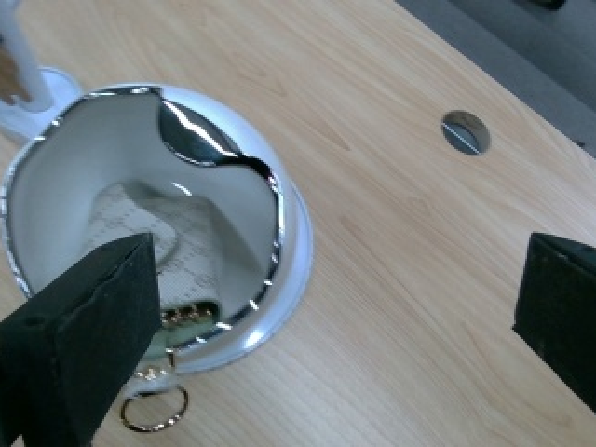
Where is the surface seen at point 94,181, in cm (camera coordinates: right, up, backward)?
(-11.4, 2.3, -22.8)

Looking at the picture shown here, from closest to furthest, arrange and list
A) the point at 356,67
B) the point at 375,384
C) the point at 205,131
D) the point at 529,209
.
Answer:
the point at 205,131 → the point at 375,384 → the point at 529,209 → the point at 356,67

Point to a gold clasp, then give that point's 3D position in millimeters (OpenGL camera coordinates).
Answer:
(189, 315), at (-45, -39, -170)

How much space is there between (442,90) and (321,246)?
0.206 metres

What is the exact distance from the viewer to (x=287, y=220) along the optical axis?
0.591 feet

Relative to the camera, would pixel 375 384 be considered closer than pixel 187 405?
No

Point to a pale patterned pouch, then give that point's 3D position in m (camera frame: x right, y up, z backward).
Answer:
(177, 246), at (-0.057, -0.011, -0.192)

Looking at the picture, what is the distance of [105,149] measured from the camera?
0.217 m

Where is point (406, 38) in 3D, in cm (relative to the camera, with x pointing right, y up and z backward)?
(10.9, 18.5, -40.0)

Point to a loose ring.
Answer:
[155, 410]

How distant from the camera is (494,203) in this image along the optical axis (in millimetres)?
339

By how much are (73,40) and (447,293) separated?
0.350 m

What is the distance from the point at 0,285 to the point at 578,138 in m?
1.431

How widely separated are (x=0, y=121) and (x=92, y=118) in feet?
0.404

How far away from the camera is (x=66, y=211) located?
0.709ft

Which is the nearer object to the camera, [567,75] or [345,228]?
[345,228]

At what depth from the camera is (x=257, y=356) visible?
9.95 inches

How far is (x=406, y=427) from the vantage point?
253 mm

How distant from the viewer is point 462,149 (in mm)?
358

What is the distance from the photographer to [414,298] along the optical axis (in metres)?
0.289
